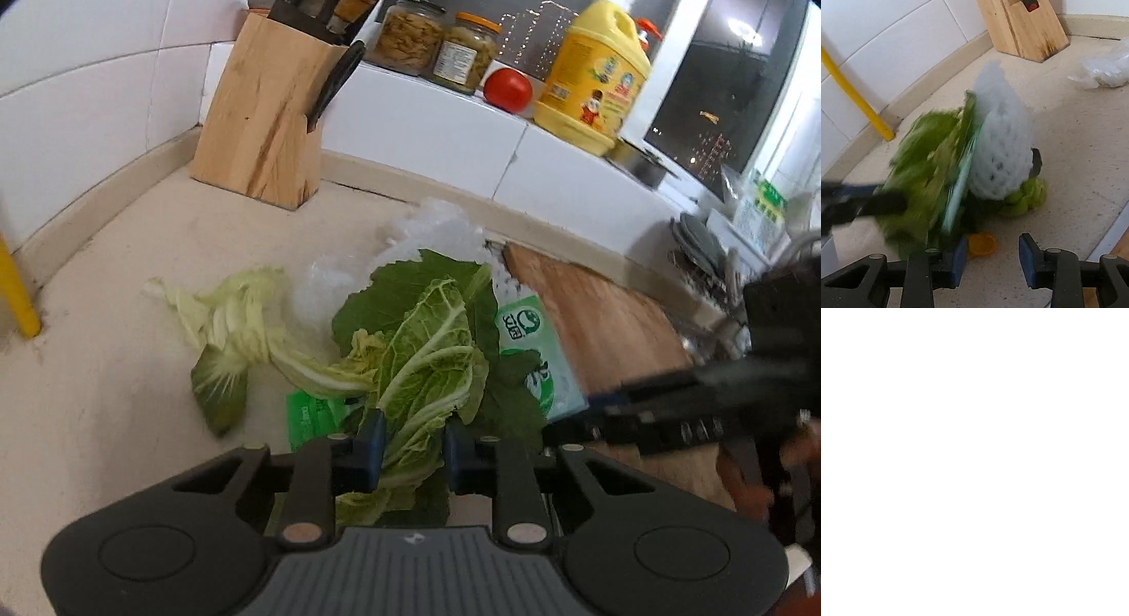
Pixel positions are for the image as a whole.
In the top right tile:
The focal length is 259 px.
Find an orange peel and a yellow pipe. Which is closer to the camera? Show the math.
Orange peel: at (982, 243), depth ≈ 22.1 cm
Yellow pipe: at (823, 50), depth ≈ 33.5 cm
Compare the depths: 22.1 < 33.5
Answer: orange peel
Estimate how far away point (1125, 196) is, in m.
0.20
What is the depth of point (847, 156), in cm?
46.2
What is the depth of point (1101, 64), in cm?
27.6
